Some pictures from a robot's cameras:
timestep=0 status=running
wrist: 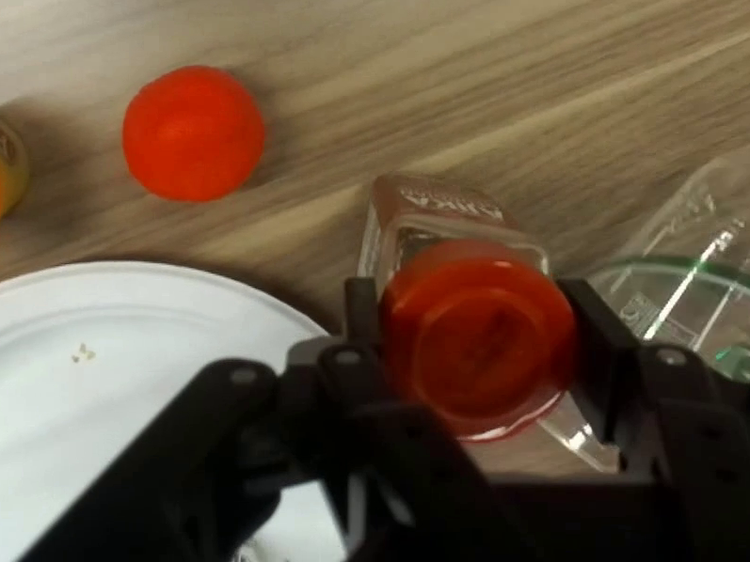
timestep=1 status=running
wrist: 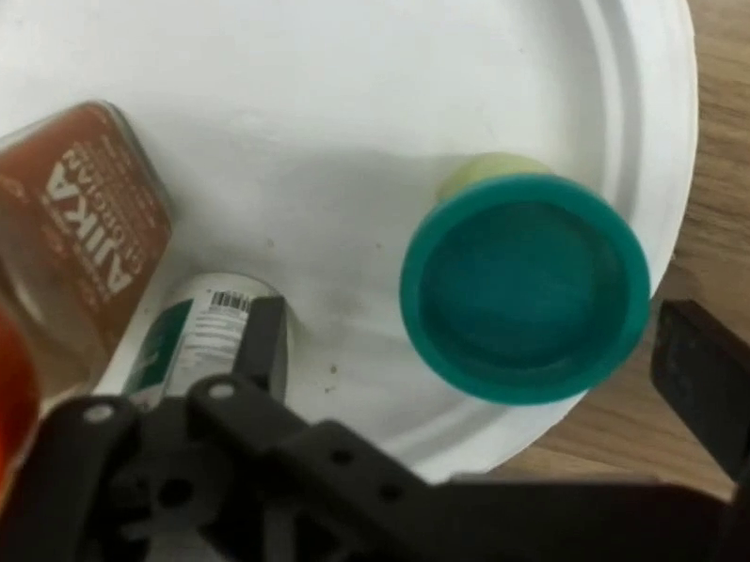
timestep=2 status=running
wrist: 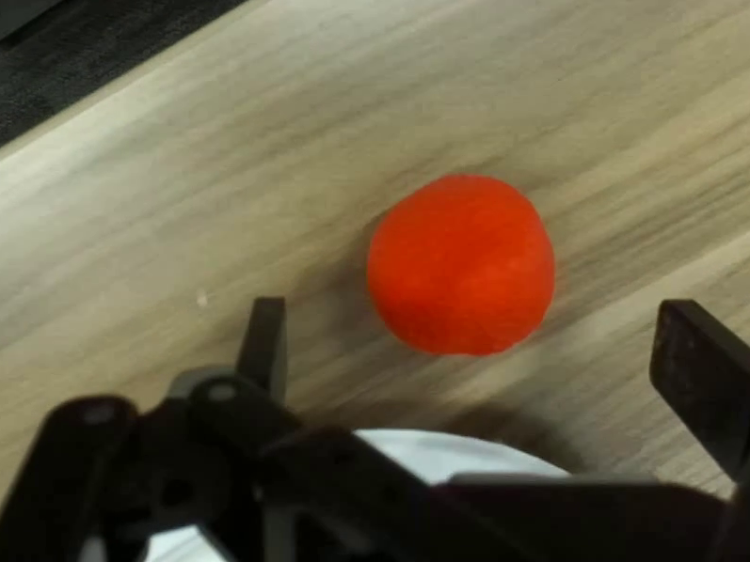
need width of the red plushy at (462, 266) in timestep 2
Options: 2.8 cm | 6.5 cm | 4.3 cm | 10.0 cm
4.3 cm
